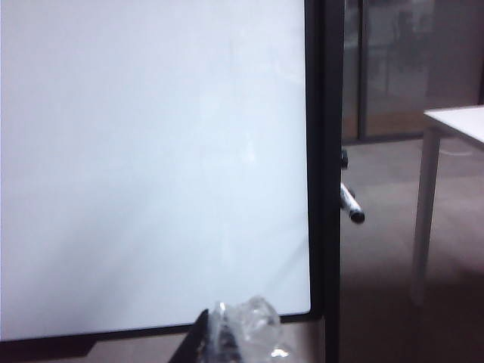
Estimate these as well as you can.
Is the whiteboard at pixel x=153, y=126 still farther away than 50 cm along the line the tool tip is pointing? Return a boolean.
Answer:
false
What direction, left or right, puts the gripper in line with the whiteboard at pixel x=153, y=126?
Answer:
To reach the whiteboard at pixel x=153, y=126, the hand has to go left.
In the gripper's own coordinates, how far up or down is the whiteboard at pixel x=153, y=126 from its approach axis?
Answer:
The up/down move of the end effector in its own frame that lines it up with the whiteboard at pixel x=153, y=126 is 6.8 cm down.
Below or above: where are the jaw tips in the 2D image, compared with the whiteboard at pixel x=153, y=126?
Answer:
In the 2D image, the jaw tips are below the whiteboard at pixel x=153, y=126.
